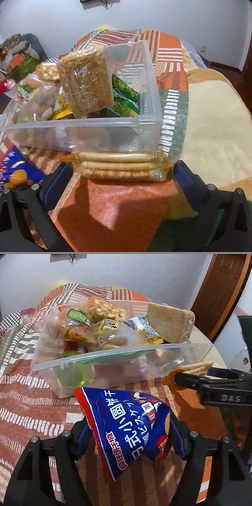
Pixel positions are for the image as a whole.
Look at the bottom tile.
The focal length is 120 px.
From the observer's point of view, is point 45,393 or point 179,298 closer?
point 45,393

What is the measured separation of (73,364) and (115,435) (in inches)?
2.74

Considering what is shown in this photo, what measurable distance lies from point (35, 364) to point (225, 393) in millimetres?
185

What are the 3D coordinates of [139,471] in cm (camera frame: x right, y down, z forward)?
(1.3, 9.7, 9.9)

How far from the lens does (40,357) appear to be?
97 mm

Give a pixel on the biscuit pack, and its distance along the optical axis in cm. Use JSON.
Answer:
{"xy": [195, 368], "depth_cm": 16.9}

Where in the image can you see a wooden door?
[220, 289]

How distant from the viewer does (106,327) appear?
0.128 metres

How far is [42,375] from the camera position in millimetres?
96

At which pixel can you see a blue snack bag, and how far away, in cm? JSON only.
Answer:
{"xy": [131, 425], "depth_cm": 7.5}

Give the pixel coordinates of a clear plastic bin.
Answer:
[123, 353]

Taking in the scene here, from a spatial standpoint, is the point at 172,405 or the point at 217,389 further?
the point at 172,405

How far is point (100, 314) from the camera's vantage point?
0.165m

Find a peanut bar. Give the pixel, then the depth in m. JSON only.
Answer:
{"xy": [105, 308], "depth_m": 0.168}

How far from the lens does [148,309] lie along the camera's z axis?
17.5cm

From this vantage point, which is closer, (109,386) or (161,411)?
(161,411)

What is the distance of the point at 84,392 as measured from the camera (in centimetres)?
8.7

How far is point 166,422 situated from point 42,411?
0.489 feet

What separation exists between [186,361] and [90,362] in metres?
0.145

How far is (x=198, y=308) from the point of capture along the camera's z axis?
1.515 m

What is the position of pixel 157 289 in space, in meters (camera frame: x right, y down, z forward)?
(0.444, -1.319, 1.330)

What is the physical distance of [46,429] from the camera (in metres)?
0.111
